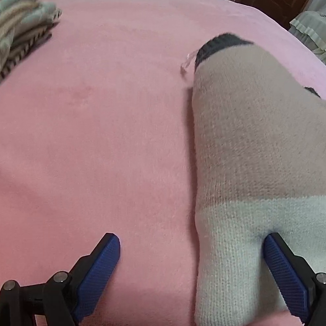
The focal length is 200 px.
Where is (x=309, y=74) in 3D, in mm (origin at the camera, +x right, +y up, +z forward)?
(320, 213, 334)

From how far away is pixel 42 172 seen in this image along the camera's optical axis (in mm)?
113

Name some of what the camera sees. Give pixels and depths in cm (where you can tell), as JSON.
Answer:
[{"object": "folded sweater", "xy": [271, 169]}, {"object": "pink blanket", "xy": [65, 156], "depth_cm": 12.3}]

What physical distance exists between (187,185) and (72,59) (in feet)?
0.655

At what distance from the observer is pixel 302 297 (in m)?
0.050

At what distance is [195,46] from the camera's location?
0.262m

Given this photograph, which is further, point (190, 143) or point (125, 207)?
point (190, 143)

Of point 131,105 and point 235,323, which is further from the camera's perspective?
point 131,105

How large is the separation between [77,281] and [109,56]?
22.5 cm

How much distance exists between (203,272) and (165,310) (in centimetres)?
3.0

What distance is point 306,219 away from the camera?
0.088 meters

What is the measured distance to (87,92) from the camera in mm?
161

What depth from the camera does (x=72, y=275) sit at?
68 mm

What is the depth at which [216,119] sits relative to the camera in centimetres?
13.2

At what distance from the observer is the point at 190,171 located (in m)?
0.132

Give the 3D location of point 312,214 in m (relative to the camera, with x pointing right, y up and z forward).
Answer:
(0.084, -0.028, 0.088)

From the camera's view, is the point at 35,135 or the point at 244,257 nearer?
the point at 244,257

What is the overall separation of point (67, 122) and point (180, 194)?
9.9 cm
